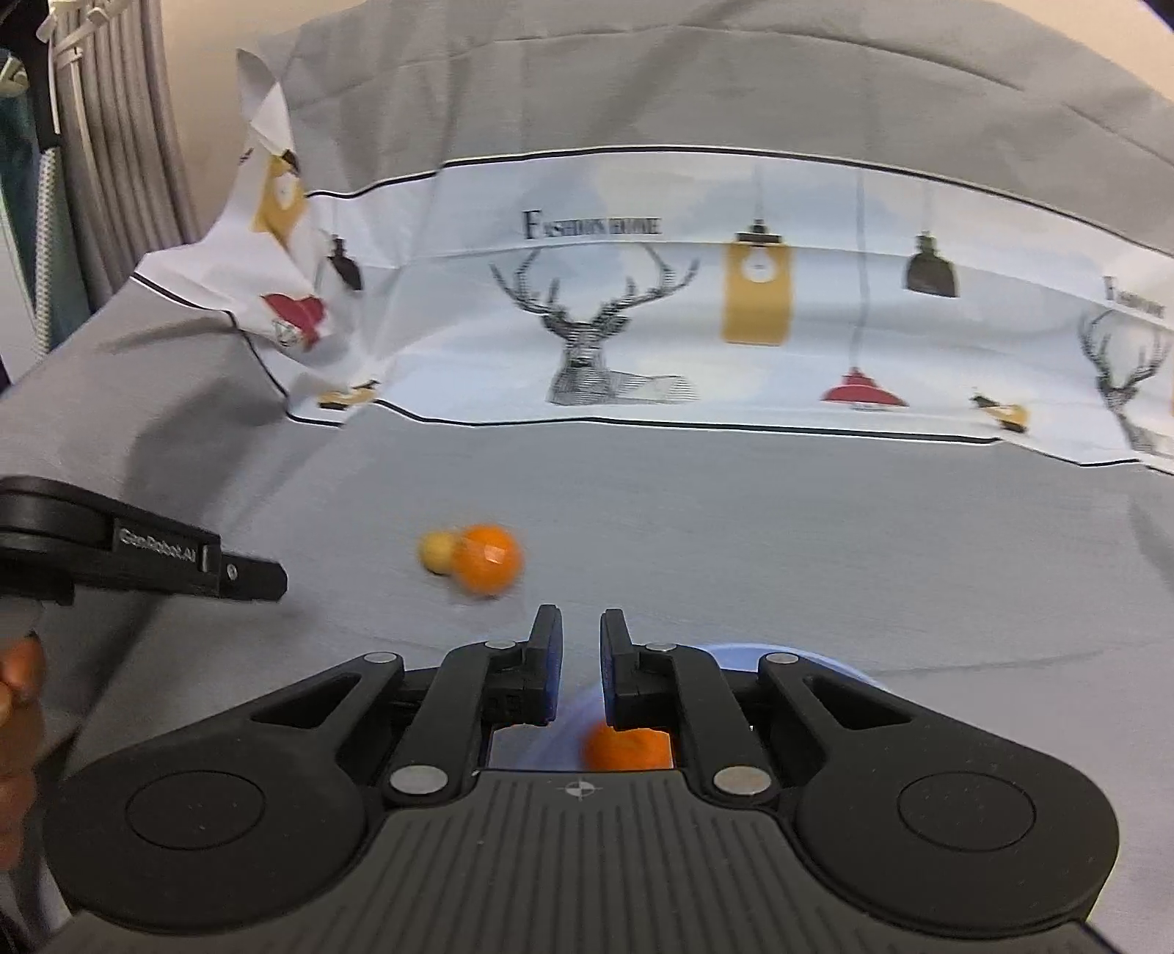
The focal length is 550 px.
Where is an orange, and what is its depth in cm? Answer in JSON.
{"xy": [486, 558], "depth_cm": 29.0}
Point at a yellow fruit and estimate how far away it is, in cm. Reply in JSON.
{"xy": [438, 544], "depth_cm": 31.2}
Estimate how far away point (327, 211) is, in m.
0.458
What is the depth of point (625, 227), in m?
0.461
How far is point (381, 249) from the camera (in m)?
0.488
